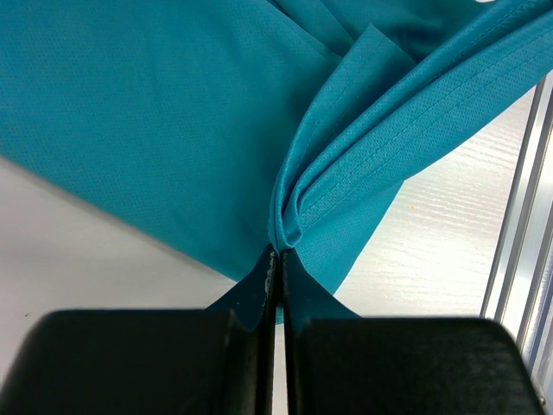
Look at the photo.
Q1. Find the distance between the surface at (406, 187) and the camera.
(A) 1.0 inches
(B) 4.2 inches
(C) 8.6 inches
(D) 2.1 inches
A1. (C) 8.6 inches

Q2. Find the distance between the surface at (527, 295) and the camera.
(A) 16.4 inches
(B) 10.5 inches
A2. (B) 10.5 inches

Q3. Find the distance between the surface at (454, 79) and the camera.
(A) 22.0 inches
(B) 9.3 inches
(C) 14.3 inches
(D) 6.0 inches
A3. (D) 6.0 inches

Q4. Find the distance between the surface at (183, 160) and the camera.
(A) 1.8 inches
(B) 6.7 inches
(C) 2.8 inches
(D) 4.3 inches
A4. (B) 6.7 inches

